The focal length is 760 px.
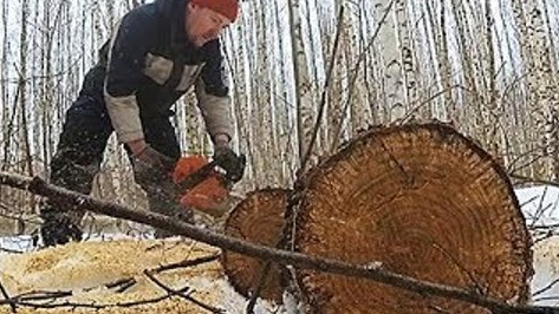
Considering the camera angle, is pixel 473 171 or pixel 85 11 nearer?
pixel 473 171

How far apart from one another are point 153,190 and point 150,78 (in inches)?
19.3

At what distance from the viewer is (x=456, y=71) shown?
18.2 m

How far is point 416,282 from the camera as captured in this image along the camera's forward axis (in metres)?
1.51

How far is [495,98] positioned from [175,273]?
12.2ft

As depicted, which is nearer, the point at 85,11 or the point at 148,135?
the point at 148,135

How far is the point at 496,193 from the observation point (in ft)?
6.13

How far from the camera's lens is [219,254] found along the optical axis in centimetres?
230

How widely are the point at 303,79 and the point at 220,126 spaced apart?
14.4ft

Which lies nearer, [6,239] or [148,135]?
[148,135]

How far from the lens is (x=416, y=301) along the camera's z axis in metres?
1.84

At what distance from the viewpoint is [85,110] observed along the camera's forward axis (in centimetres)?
347

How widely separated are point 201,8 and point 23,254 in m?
1.21

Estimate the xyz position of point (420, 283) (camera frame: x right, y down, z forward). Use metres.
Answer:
(0.28, 0.25, 1.51)

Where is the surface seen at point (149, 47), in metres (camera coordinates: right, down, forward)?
(-0.55, -0.46, 3.16)

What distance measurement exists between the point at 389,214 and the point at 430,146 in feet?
0.63

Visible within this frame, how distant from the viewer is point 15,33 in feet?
50.3

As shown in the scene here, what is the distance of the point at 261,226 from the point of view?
8.01 ft

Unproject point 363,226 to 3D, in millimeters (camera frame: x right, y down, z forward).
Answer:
(204, 169, 1857)

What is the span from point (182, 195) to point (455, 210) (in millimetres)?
1449

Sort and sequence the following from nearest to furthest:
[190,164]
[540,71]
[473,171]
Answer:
[473,171] → [190,164] → [540,71]

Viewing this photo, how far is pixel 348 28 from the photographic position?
1150cm

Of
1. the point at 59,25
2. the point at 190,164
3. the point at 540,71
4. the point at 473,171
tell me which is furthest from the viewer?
the point at 59,25
